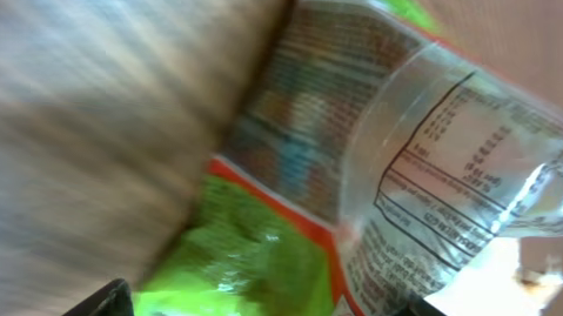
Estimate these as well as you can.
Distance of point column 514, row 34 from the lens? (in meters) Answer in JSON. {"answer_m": 0.279}
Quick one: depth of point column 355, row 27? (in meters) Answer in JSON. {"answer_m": 0.124}
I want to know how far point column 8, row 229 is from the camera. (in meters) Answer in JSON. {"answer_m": 0.115}
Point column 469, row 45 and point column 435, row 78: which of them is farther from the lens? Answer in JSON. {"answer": "point column 469, row 45"}
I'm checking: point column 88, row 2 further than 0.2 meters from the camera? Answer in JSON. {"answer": false}
